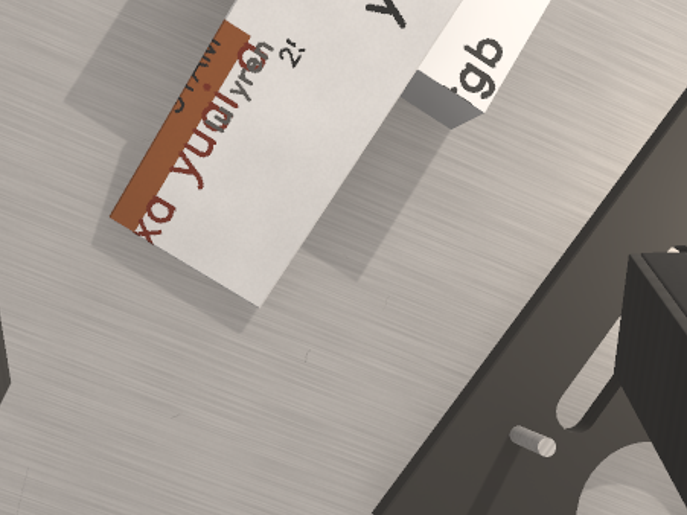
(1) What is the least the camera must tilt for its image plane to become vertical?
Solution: About 79 degrees
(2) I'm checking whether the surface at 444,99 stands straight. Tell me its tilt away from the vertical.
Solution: About 0 degrees
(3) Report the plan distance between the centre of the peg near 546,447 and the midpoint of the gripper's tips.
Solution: About 0.085 metres
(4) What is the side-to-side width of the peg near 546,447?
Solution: About 0.005 metres
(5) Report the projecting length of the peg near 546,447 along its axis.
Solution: About 0.020 metres
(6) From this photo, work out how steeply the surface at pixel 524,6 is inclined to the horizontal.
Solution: About 0 degrees
